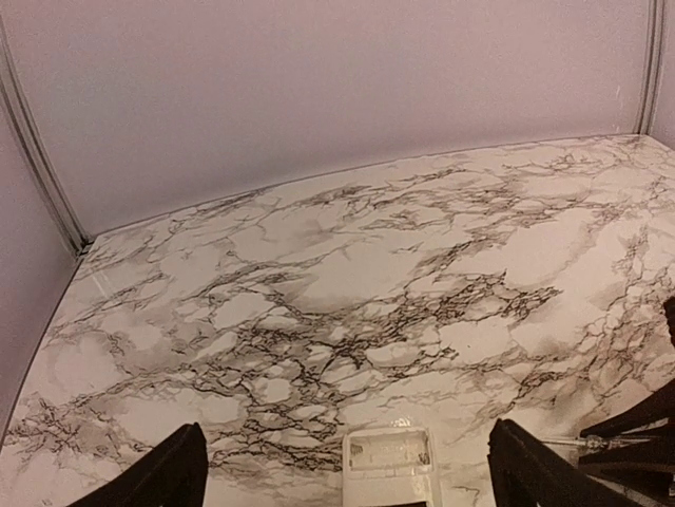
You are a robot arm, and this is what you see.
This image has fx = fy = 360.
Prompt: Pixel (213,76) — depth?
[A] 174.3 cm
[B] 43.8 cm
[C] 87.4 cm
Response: B

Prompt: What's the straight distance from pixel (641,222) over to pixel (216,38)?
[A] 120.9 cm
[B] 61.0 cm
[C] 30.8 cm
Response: B

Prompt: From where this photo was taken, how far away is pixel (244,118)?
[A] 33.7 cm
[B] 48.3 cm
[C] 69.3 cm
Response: B

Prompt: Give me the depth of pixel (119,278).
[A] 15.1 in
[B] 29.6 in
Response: A

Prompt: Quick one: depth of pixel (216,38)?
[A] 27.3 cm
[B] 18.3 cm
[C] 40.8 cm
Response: C

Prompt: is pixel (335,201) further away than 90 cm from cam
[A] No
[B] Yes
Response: A

